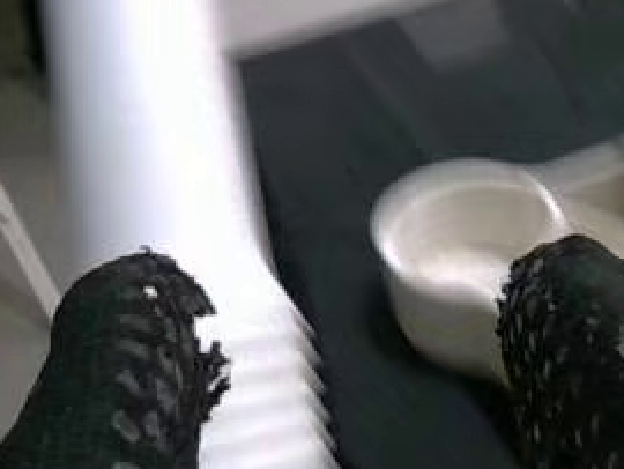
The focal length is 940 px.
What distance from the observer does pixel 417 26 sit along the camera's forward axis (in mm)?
446

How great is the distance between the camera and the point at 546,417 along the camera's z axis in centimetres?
8.5

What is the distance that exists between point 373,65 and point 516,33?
65 millimetres

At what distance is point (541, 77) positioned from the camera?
38.8cm

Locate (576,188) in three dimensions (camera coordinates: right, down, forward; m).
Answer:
(0.075, -0.013, 0.266)

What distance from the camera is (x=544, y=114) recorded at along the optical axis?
36.6cm

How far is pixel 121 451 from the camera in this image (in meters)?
0.068

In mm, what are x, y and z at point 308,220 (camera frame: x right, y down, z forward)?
(-1, -5, 339)

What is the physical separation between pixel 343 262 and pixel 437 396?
0.068 m

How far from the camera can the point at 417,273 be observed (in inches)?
10.16

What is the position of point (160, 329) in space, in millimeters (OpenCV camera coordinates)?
(-13, 8, 83)

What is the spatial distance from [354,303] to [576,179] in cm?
7.9

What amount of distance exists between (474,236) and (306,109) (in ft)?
0.501

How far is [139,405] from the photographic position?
0.238ft

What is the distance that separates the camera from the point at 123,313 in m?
0.082

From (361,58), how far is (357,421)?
0.214m

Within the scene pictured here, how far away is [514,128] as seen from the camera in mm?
363
